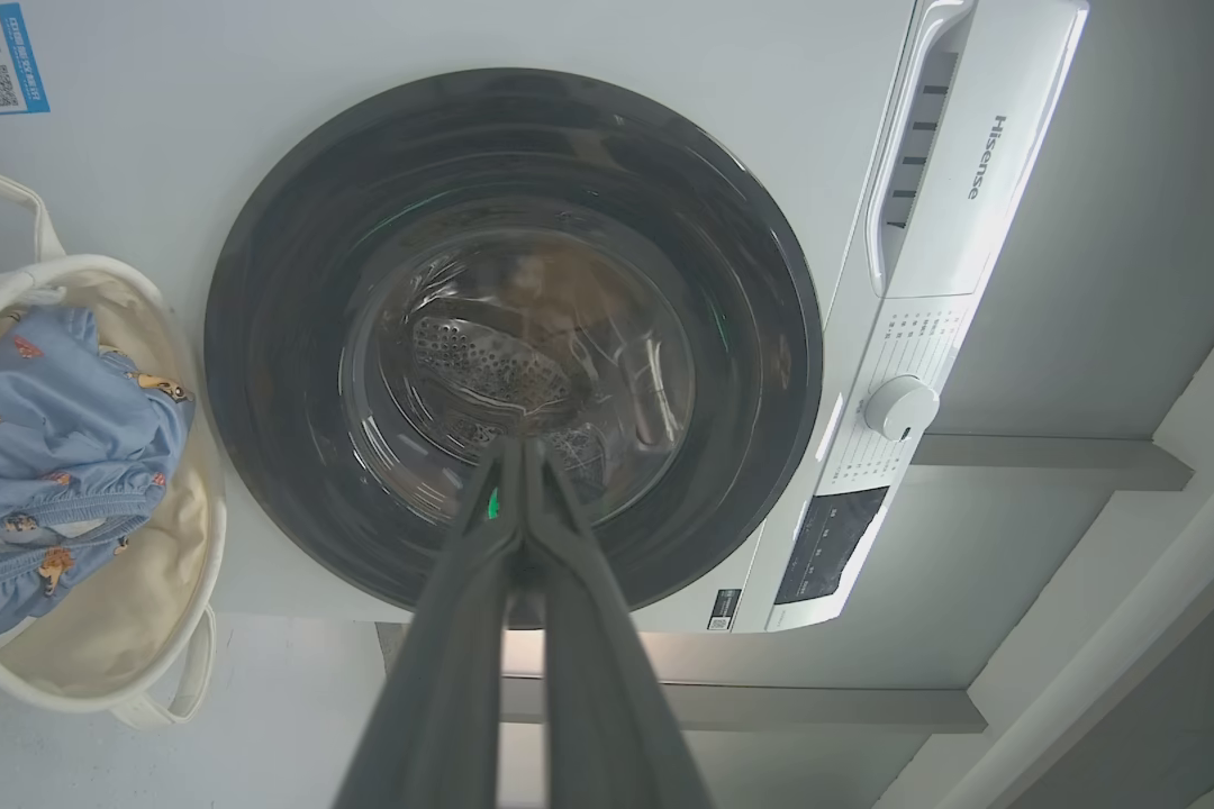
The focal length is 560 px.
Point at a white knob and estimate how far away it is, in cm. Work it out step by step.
Position in the image: (899, 408)
Edge pixels: (881, 434), (921, 381)
Apparent span = √((921 - 881)² + (434 - 381)²) = 66 px
True span ≈ 5.3 cm
Distance from the camera = focal length × true span / apparent span = 560 × 5.3 / 66 = 45.0 cm
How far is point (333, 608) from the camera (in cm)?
64.7
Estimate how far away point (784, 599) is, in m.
0.61
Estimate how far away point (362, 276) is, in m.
0.44
